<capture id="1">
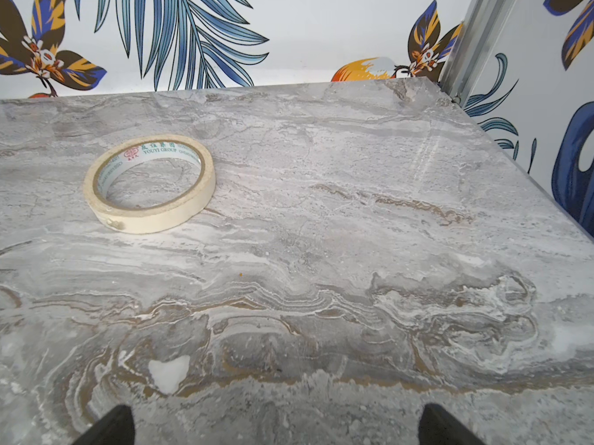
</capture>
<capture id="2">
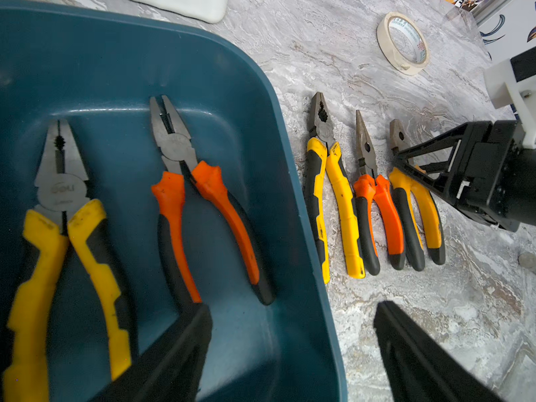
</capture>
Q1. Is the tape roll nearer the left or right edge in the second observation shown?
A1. right

